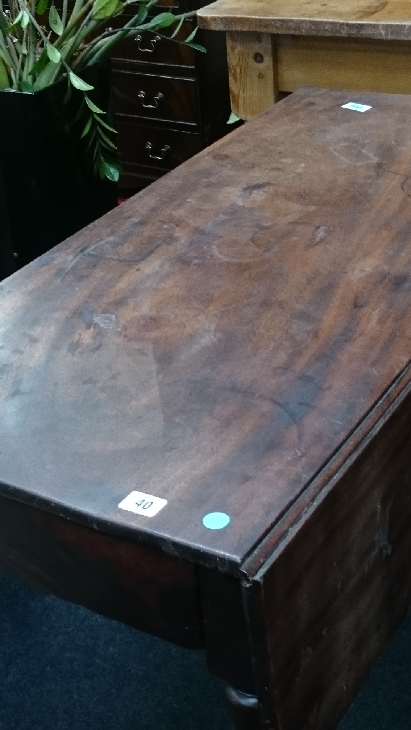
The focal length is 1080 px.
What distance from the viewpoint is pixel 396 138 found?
133 cm

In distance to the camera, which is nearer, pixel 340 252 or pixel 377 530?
pixel 377 530

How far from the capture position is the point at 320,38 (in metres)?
1.68

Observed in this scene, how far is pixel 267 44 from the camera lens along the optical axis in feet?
5.65

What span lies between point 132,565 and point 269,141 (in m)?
0.71

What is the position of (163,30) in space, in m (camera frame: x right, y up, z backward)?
(-0.11, 0.83, -2.79)

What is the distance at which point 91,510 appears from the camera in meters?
0.76

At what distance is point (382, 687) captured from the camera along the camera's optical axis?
1533mm

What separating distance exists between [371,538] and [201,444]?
161 millimetres

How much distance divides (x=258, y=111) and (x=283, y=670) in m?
1.21

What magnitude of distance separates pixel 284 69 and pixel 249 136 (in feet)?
1.37

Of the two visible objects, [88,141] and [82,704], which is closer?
[82,704]

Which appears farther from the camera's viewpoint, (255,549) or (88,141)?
(88,141)

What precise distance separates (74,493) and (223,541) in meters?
0.13

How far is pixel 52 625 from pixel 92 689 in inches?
6.4

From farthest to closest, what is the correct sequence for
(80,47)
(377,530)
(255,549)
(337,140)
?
(80,47) > (337,140) > (377,530) > (255,549)

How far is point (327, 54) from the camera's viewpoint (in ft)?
5.54

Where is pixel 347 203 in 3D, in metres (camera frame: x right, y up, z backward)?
(0.15, 0.17, -1.18)

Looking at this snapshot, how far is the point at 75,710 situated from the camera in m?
1.53

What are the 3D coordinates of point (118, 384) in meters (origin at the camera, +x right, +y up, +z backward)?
(-0.07, -0.02, -0.91)

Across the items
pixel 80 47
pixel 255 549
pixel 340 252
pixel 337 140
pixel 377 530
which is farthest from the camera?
pixel 80 47

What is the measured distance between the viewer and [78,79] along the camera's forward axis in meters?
1.84

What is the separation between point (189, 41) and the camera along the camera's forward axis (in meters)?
2.00
